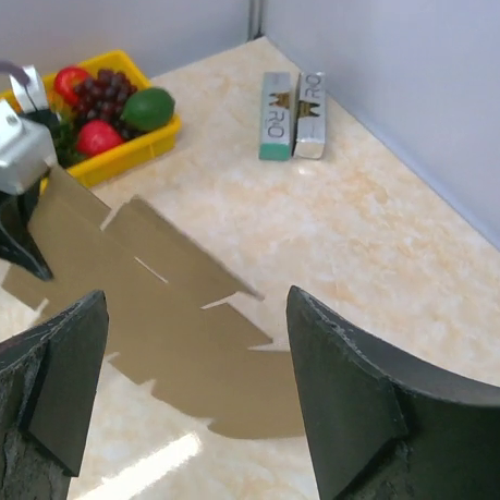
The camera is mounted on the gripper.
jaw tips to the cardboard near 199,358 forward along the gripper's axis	8.4 cm
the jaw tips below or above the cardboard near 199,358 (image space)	above
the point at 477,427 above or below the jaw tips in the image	below
